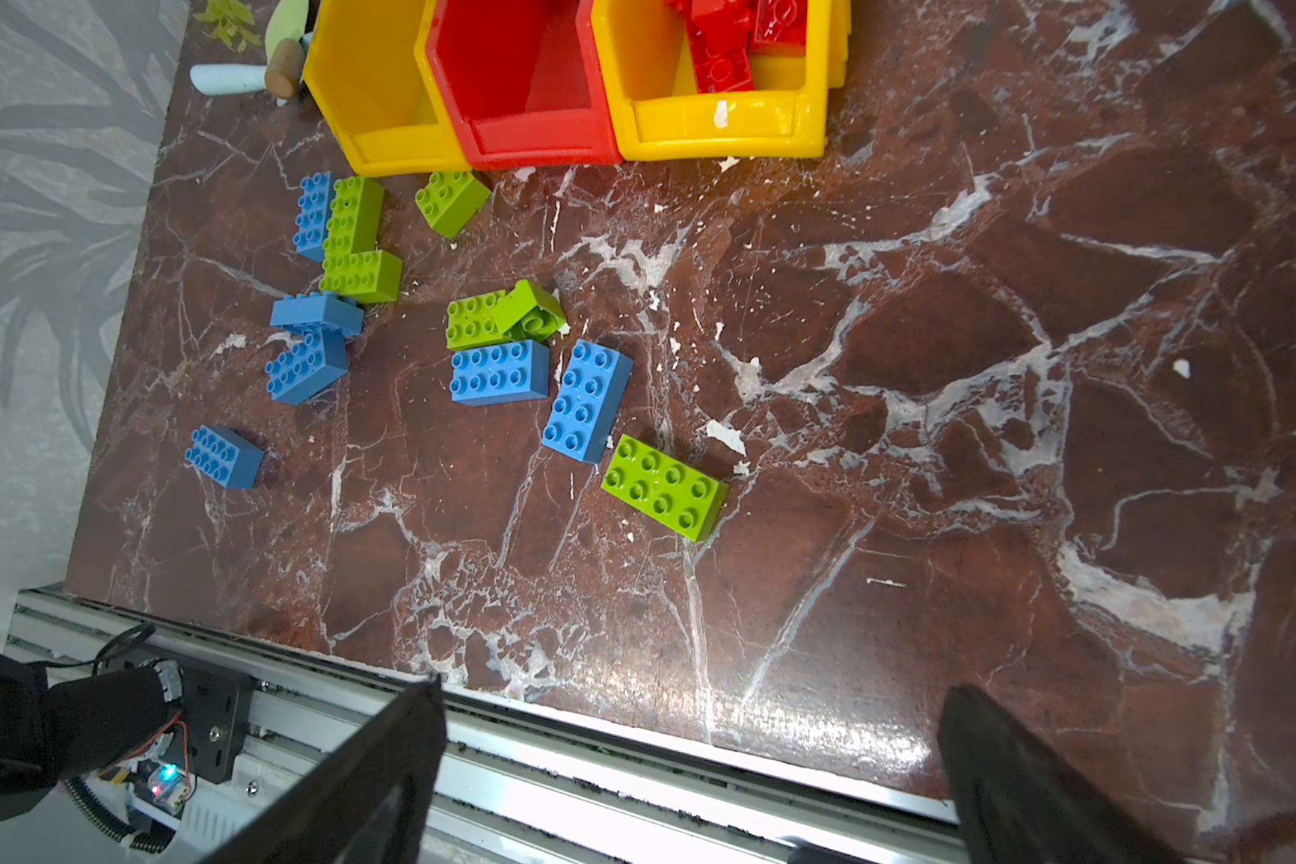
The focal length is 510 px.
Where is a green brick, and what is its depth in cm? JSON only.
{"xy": [676, 494], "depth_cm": 26.8}
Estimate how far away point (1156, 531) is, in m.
0.208
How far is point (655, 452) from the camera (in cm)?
27.6
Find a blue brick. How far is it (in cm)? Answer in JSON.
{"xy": [596, 375], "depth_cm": 29.9}
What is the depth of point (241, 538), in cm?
42.5
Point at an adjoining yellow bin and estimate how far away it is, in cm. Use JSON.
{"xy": [671, 123], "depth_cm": 28.1}
